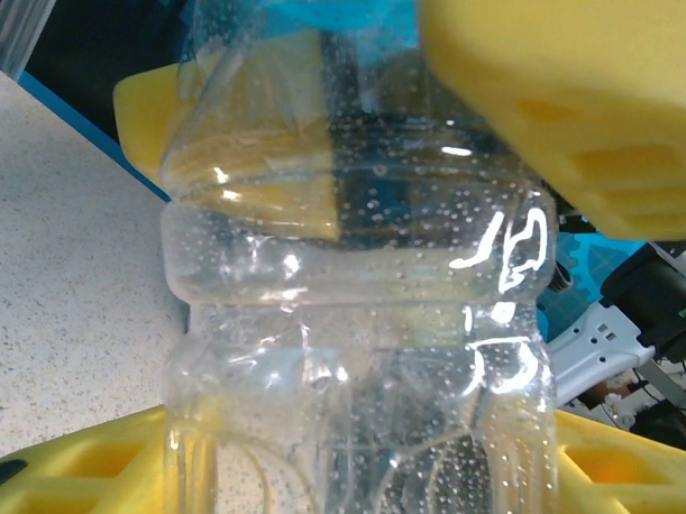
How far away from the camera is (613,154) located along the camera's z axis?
1.88 inches

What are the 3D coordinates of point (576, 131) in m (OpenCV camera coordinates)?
(0.024, -0.013, 0.044)

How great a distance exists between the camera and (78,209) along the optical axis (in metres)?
0.529

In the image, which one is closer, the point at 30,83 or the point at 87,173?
the point at 87,173

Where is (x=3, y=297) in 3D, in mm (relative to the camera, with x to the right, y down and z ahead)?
(-298, 36, 384)

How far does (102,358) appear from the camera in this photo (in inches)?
16.00

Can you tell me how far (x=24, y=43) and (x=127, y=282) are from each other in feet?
1.481

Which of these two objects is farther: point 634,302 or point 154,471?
point 634,302

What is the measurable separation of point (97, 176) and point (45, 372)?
0.325 m

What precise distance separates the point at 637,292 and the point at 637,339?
4.4 cm

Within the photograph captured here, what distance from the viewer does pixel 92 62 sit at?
2.207 ft

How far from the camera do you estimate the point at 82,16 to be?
64.8 centimetres

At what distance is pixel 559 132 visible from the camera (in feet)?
0.147

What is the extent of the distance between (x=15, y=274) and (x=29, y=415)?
5.79 inches

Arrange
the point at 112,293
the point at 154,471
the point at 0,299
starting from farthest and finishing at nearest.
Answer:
1. the point at 112,293
2. the point at 0,299
3. the point at 154,471

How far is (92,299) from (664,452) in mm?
489

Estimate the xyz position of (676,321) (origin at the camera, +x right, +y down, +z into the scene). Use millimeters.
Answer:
(295, 57, 378)

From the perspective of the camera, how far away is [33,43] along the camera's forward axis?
663 millimetres

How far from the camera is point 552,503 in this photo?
0.208 ft

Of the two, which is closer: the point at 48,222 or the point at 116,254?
the point at 48,222

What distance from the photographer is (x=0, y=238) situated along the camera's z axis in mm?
426

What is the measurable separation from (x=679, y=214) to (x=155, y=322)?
498 mm

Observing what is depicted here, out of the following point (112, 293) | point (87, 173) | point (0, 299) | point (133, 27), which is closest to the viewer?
point (0, 299)
